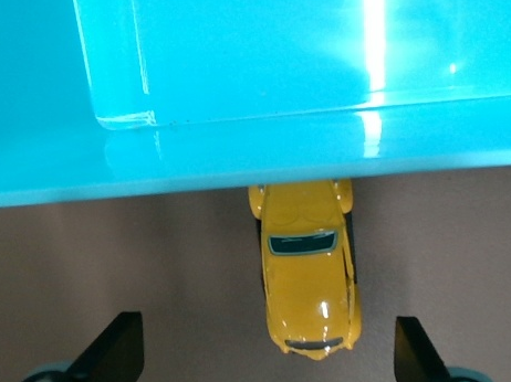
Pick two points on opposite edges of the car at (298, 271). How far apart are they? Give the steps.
True size ≈ 4.2 cm
Edges: (262, 275), (353, 267)
Size in pixels = √((353 - 262)² + (275 - 267)²) = 91 px
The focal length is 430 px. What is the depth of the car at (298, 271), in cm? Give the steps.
Depth = focal length × true size / size in pixels = 430 × 4.2 / 91 = 19.8 cm
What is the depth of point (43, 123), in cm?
17.5
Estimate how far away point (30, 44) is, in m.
0.173
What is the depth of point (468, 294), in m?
0.226
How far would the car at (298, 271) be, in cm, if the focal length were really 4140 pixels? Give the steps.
Depth = focal length × true size / size in pixels = 4140 × 4.2 / 91 = 191.1 cm
